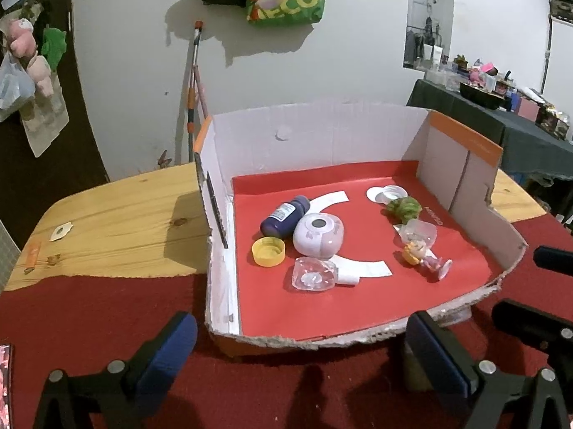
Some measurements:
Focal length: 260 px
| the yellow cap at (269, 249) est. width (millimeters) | 30 |
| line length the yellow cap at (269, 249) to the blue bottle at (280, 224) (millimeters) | 25 |
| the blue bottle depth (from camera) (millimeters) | 236 |
